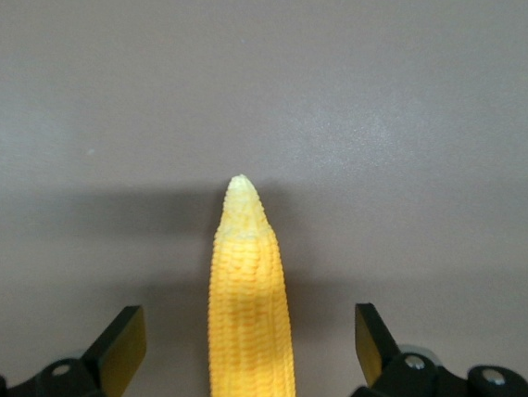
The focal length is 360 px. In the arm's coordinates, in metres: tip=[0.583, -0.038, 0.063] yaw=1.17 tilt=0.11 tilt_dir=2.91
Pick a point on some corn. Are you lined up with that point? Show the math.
Corn: at (250, 348)
Where the gripper would land: (254, 294)
Offset right in the picture ≈ -0.003 m
Offset up in the picture ≈ -0.027 m
Picture right, in the arm's axes = (cos(yaw), sin(yaw)) = (cos(1.17), sin(1.17)) = (0.390, 0.921)
Picture up, in the arm's axes = (-sin(yaw), cos(yaw)) = (-0.921, 0.390)
Move = offset right × picture right + offset up × picture up = -0.003 × (0.390, 0.921) + (-0.027) × (-0.921, 0.390) = (0.024, -0.013) m
New position = tip + move = (0.583, -0.038) + (0.024, -0.013) = (0.607, -0.051) m
Length of the move = √(0.024² + (-0.013)²) = 0.027 m
Lined up (within 0.02 m)? 0.027 ≥ 0.02, so no
